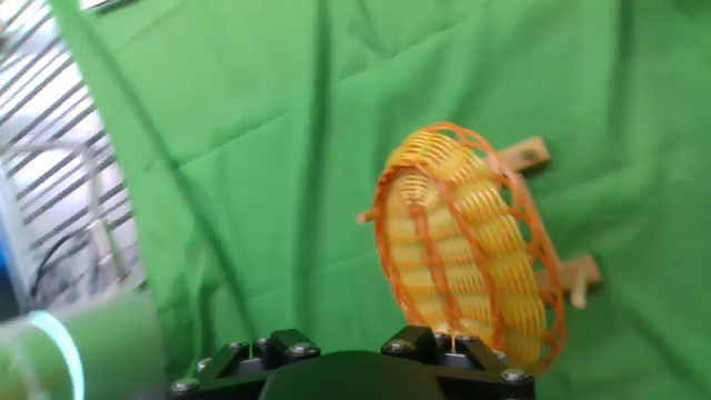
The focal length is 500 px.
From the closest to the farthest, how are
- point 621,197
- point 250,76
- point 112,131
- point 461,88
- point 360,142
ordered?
point 621,197 < point 461,88 < point 360,142 < point 250,76 < point 112,131

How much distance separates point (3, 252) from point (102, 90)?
0.250 m

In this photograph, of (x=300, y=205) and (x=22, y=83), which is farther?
(x=22, y=83)

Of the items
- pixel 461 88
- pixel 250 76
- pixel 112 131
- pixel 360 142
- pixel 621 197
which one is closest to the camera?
pixel 621 197

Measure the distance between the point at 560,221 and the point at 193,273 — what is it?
15.43 inches

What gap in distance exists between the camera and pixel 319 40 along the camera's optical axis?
0.477m

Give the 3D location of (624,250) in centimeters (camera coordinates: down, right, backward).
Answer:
(3.9, 18.9, -35.8)

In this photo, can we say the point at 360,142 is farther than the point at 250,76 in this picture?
No

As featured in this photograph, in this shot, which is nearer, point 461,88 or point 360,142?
point 461,88

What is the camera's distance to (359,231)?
1.505ft

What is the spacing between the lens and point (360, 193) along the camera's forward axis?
452mm

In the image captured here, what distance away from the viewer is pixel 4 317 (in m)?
0.625

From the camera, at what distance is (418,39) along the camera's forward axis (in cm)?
42.7

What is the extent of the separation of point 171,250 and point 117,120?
6.40 inches

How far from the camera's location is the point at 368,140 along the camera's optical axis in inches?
17.68

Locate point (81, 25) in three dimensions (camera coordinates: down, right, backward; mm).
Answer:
(-194, -315, -574)

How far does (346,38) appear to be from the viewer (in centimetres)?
46.3

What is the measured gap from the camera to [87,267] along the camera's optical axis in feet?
1.967

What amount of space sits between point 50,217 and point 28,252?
0.059 m

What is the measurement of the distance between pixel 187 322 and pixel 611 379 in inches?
16.32

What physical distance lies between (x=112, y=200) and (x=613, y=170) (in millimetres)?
520

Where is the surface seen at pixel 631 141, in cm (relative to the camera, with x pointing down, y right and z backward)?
(-3.7, 18.9, -35.1)

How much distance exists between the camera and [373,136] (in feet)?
1.466
